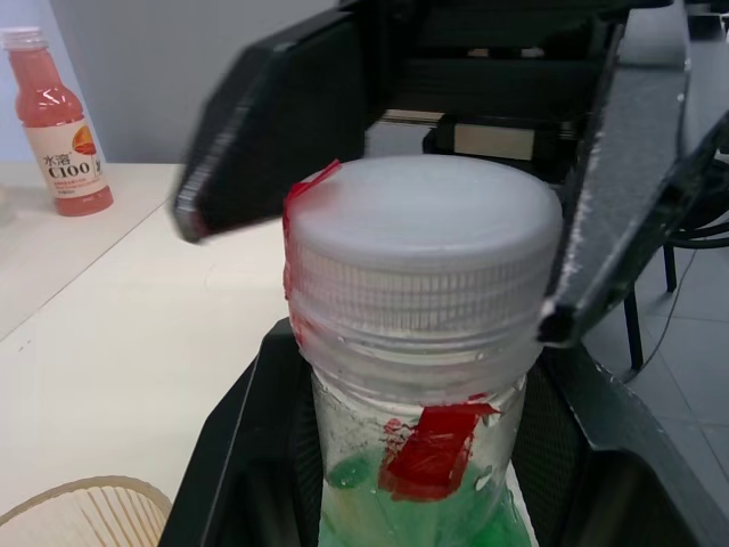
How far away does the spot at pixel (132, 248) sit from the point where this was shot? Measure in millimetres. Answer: 450 mm from the camera.
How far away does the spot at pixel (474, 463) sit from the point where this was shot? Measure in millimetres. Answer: 61 mm from the camera.
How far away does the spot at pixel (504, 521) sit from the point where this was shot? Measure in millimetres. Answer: 72 mm from the camera.
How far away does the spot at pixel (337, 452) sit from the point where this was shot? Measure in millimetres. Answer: 65 mm from the camera.
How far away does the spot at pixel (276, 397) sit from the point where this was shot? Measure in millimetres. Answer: 62 mm from the camera.
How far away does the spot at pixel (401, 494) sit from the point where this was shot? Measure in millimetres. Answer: 64 mm from the camera.
